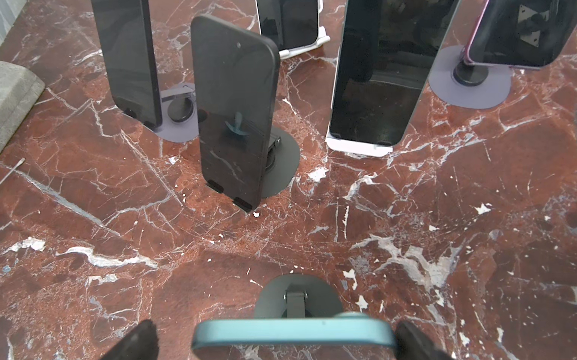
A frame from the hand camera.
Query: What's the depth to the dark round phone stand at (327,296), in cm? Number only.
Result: 23.4
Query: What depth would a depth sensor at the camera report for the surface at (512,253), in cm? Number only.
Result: 23.8
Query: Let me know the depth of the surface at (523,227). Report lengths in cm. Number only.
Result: 24.5
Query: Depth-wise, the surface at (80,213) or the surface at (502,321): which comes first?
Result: surface at (502,321)
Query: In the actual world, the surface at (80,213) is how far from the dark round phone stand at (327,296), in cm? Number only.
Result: 29.3
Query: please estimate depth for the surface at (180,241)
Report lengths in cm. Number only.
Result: 26.4
